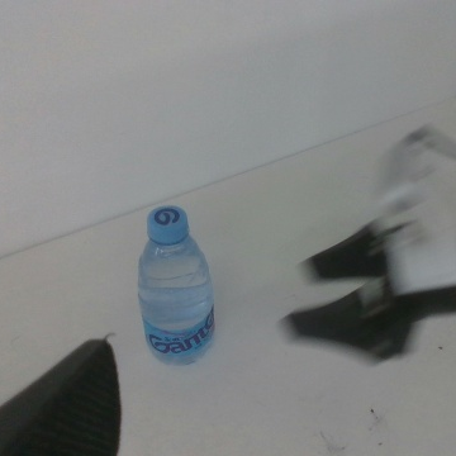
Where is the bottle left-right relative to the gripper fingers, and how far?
Left by 3.4 inches

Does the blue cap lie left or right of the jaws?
Left

